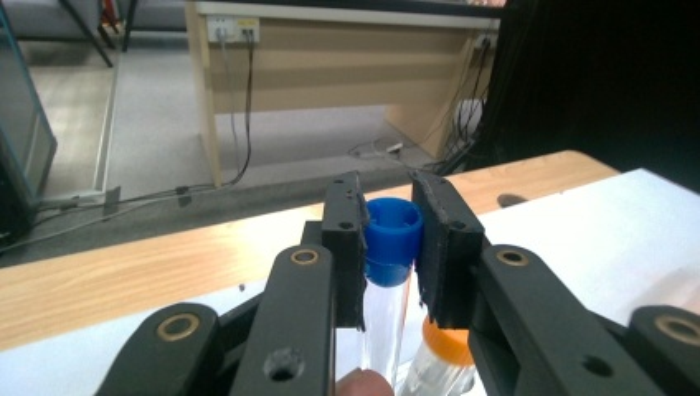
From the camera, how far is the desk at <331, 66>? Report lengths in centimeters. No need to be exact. Somewhere near 147 cm.
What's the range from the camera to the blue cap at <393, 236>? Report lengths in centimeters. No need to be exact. The camera is 9 cm from the blue cap at <393, 236>.
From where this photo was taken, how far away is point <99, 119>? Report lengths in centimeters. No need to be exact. Point <99, 119> sits about 200 cm away.
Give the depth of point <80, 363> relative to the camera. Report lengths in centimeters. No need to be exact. It's 21 cm away.
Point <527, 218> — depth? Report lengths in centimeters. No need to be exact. Approximately 40 cm.
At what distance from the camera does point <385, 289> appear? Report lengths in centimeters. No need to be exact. Roughly 10 cm from the viewpoint.
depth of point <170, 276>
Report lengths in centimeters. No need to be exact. Estimated at 30 cm.
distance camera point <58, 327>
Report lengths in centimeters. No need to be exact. Point <58, 327> sits about 25 cm away.
